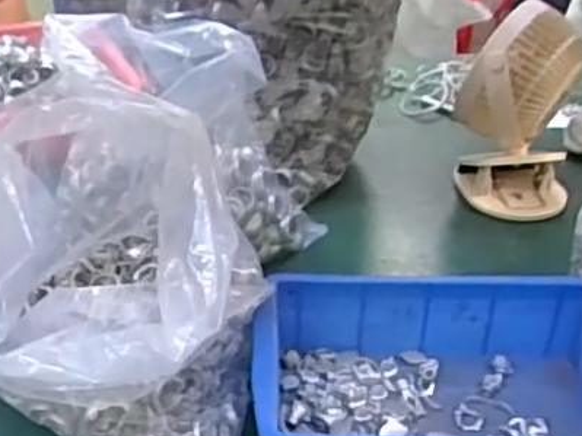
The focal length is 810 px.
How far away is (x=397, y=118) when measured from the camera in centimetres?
101.2

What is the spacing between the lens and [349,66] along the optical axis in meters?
0.832

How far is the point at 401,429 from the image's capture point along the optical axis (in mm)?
551

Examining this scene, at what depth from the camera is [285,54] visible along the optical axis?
804mm

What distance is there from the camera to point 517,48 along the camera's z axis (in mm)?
799

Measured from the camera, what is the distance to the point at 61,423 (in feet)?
1.700

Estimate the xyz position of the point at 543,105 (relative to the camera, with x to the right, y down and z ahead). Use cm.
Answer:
(22.9, -10.2, 79.5)

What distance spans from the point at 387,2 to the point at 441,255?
0.250 metres

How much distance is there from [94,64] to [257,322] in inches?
9.76

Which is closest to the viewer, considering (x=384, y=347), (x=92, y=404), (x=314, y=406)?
(x=92, y=404)

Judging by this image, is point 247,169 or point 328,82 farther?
point 328,82

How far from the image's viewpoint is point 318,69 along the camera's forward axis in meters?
0.812

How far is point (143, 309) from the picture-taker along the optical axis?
0.474m

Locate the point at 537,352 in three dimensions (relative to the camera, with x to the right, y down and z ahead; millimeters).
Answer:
(181, 101, 629)

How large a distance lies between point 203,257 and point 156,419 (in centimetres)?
12.1

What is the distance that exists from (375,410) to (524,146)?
370 millimetres

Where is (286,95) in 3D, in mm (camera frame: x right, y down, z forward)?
(-6, -119, 811)

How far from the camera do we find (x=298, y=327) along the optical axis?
0.622 meters

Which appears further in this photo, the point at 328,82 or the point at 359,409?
the point at 328,82

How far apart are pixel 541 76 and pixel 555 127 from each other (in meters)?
0.178

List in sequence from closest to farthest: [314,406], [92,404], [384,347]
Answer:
[92,404] < [314,406] < [384,347]

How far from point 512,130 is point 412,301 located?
28.2 cm
